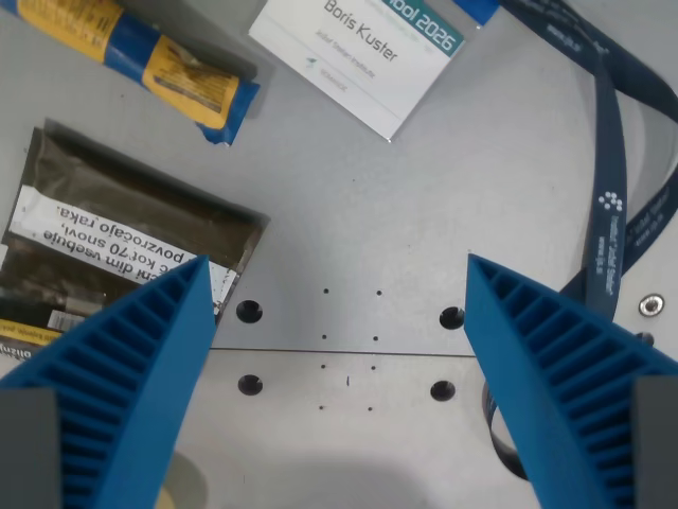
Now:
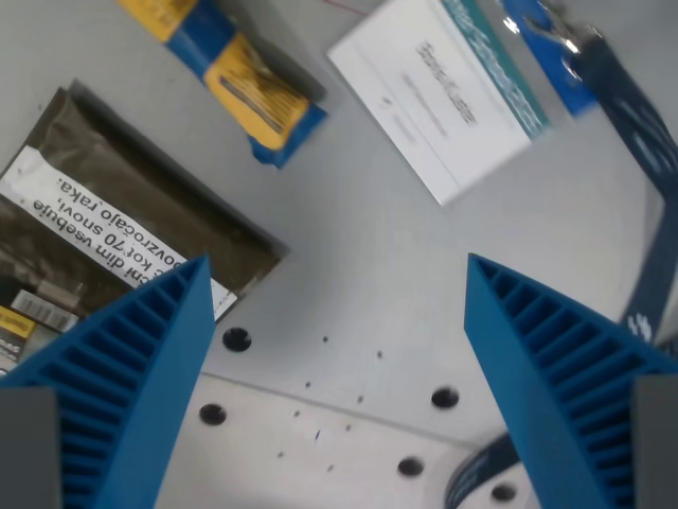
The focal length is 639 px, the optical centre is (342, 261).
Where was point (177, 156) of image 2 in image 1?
[148, 160]
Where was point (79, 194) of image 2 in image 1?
[77, 215]
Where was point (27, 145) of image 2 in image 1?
[23, 185]
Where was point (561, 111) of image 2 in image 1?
[470, 23]
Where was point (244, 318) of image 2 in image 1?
[249, 291]
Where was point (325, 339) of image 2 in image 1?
[326, 291]
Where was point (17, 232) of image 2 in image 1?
[37, 262]
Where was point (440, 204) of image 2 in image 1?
[386, 139]
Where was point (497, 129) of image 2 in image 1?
[417, 57]
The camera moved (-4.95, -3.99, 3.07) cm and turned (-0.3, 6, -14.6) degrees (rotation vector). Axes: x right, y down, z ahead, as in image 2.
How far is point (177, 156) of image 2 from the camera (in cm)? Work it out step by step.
Match in image 1: (148, 160)
Lens distortion: small
Without the rotation = (148, 160) rotated by (0.3, -6, 14.6) degrees = (107, 97)
Parallax in x = 107 - 177 = -70 px
Pixels from centre = 107 - 342 = -235 px
Depth = (focal length × move right - pixels from centre × move ahead) / parallax = (639 × (-4.95) - (-235) × 3.07) / (-70) = (-3163.05 - (-721.45)) / (-70) = -2441.6 / (-70) = 34.9 cm
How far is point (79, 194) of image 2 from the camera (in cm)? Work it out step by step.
Match in image 1: (77, 215)
Lens distortion: small
Without the rotation = (77, 215) rotated by (0.3, -6, 14.6) degrees = (17, 132)
Parallax in x = 17 - 79 = -62 px
Pixels from centre = 17 - 342 = -325 px
Depth = (focal length × move right - pixels from centre × move ahead) / parallax = (639 × (-4.95) - (-325) × 3.07) / (-62) = (-3163.05 - (-997.75)) / (-62) = -2165.3 / (-62) = 34.9 cm
